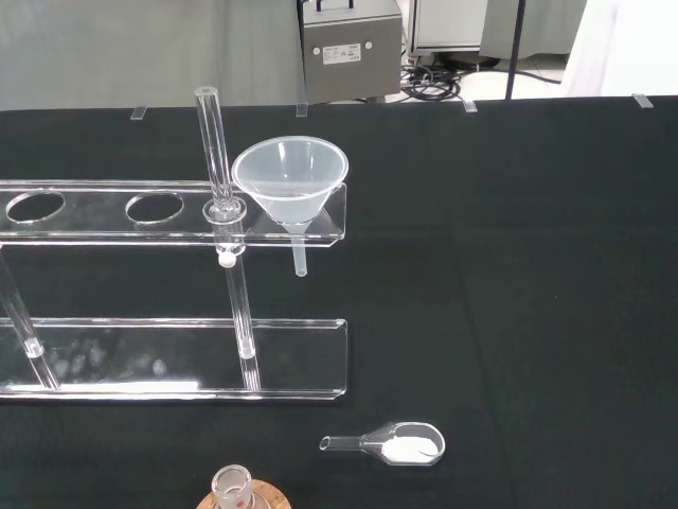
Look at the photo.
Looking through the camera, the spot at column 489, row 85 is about 215.5 cm away.
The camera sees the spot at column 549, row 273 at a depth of 74.0 cm.
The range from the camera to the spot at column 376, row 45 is 171.1 cm.
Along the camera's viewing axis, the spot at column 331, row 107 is 104.3 cm out.
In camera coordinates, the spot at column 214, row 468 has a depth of 55.3 cm.
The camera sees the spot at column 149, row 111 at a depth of 103.1 cm.
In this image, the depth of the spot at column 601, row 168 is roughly 90.7 cm.
